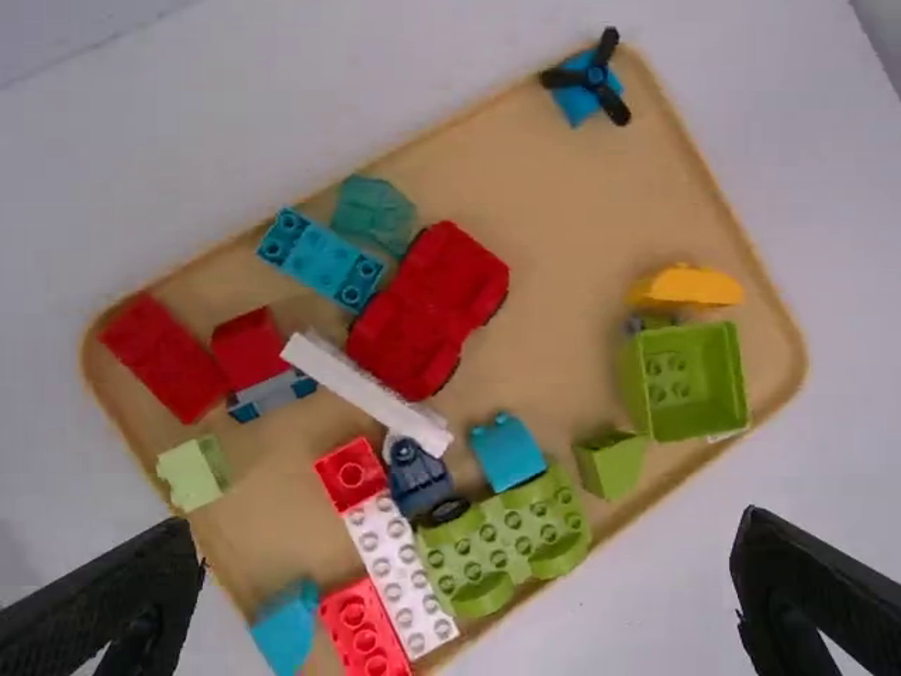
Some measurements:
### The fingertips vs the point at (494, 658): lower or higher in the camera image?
Higher

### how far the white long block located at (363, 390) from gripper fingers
196 millimetres

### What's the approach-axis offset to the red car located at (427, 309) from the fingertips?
213 millimetres

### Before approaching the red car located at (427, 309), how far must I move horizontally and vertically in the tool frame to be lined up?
Left 20 millimetres; down 45 millimetres

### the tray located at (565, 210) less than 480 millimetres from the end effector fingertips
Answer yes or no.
Yes

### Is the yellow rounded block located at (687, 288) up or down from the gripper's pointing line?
Down

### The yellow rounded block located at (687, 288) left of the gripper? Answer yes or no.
No

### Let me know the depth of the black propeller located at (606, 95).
334 millimetres

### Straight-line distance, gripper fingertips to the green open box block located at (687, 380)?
275 millimetres

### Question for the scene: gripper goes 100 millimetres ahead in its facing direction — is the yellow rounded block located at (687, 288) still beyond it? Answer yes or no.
Yes

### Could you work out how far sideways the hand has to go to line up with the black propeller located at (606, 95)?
Right 87 millimetres

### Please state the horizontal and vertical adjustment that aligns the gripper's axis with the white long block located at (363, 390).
Left 51 millimetres; down 74 millimetres

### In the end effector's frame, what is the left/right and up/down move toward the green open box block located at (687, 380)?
Right 136 millimetres; down 95 millimetres

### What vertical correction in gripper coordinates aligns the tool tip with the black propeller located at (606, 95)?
Up 62 millimetres

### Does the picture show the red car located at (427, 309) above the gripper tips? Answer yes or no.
Yes

